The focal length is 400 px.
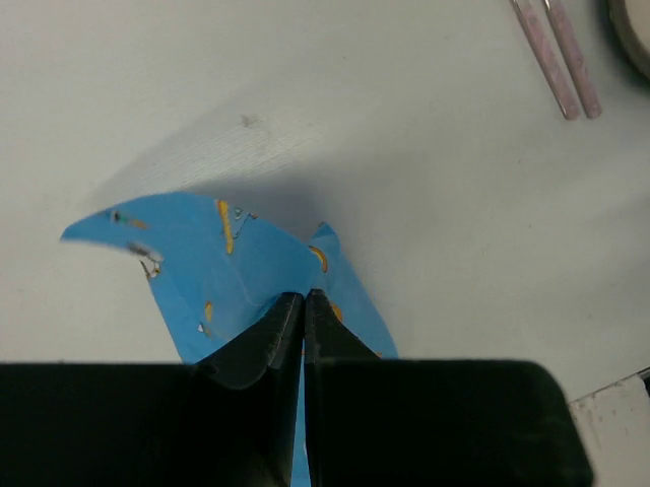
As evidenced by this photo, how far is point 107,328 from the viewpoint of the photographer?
0.414 m

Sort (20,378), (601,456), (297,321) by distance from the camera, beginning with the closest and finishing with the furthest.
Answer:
(20,378), (297,321), (601,456)

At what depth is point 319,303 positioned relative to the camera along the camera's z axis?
0.399 feet

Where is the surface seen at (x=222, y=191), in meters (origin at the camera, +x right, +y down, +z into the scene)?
(-0.097, -0.058, 0.392)

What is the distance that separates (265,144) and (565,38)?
305 mm

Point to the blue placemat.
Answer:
(218, 259)

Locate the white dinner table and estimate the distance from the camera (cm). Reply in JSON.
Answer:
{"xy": [406, 132], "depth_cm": 39.0}

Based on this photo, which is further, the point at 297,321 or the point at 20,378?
the point at 297,321

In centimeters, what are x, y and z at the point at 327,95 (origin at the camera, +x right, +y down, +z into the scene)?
(0.6, -14.7, 37.9)

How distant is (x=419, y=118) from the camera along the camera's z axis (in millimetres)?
388

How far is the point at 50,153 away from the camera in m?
0.377

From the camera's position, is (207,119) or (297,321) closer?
(297,321)

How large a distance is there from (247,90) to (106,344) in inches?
11.83

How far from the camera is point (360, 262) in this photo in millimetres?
414

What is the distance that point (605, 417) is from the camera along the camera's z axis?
0.466 meters

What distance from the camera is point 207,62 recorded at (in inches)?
14.48

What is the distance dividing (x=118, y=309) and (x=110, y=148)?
16.4 cm

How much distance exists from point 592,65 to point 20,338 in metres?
0.646

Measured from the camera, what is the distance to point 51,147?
376mm
